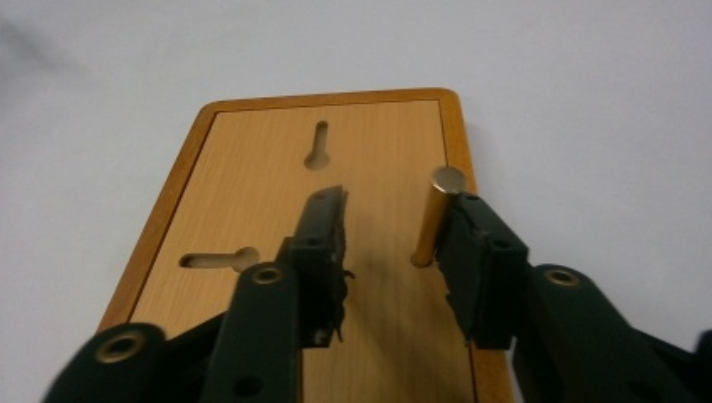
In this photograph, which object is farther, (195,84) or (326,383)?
(195,84)

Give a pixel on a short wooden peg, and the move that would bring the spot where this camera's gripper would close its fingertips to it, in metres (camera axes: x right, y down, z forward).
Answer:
[437, 215], offset (0.010, -0.003, -0.029)

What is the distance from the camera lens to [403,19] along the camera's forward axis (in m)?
0.245

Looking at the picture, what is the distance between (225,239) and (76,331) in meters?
0.071

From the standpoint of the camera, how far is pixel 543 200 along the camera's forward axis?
0.148m

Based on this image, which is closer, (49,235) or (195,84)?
(49,235)

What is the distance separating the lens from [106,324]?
110 millimetres

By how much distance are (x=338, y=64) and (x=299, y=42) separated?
0.133 ft

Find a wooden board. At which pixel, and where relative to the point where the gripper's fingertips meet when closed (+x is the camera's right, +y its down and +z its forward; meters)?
(252, 193), offset (-0.048, -0.009, 0.026)

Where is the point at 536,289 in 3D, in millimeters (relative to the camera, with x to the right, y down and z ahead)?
(33, 16, 66)

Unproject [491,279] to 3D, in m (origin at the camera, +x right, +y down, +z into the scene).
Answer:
(0.026, 0.015, 0.070)

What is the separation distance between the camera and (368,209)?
0.128 metres

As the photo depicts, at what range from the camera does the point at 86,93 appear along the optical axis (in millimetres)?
235

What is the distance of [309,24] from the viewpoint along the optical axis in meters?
0.255

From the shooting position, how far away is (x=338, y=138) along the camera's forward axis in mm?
151

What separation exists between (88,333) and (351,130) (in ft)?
0.420

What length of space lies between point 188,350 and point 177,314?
55 mm

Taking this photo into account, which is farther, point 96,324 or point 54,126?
point 54,126

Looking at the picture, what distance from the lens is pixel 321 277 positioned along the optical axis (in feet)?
0.240
